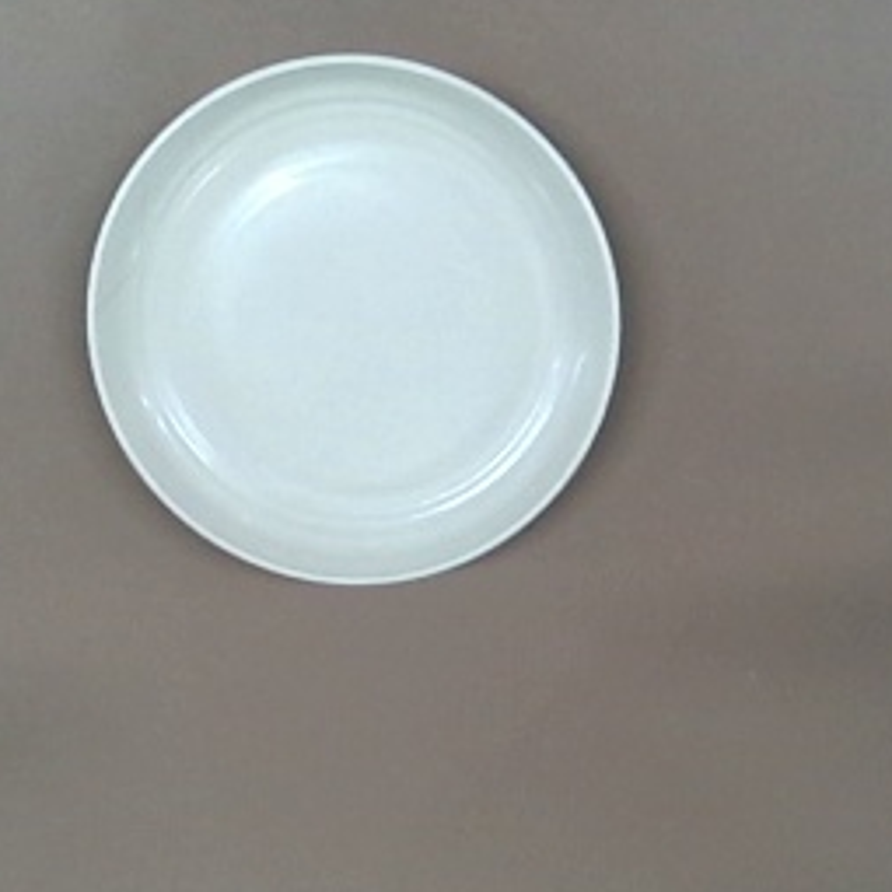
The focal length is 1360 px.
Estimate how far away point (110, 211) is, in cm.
49.3
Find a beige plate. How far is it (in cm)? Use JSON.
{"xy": [355, 323], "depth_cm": 52.1}
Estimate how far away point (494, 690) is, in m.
0.557
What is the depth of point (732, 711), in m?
0.555
